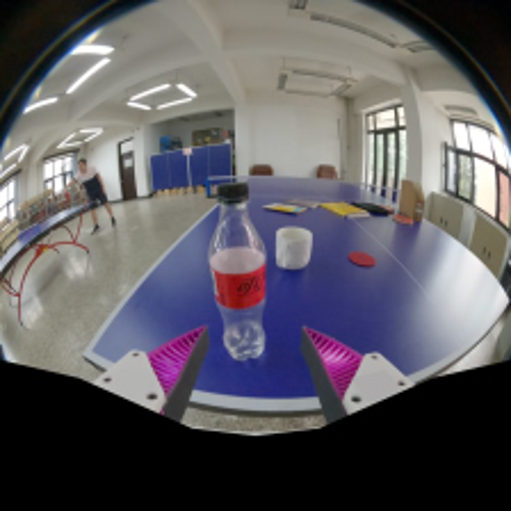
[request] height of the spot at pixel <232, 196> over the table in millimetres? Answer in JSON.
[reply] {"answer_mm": 230}
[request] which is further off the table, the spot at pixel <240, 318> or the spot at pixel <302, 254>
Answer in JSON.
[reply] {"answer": "spot at pixel <240, 318>"}
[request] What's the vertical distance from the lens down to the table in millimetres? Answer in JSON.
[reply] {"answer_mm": 262}
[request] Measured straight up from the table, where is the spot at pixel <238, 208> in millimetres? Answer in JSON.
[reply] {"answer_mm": 217}
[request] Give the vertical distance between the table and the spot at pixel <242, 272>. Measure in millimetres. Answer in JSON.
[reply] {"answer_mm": 158}
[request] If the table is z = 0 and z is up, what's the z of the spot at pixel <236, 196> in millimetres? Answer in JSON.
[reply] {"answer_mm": 230}
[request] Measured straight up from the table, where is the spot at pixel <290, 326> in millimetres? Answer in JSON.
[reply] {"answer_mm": 0}
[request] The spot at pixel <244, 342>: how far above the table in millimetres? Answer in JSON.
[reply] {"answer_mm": 44}
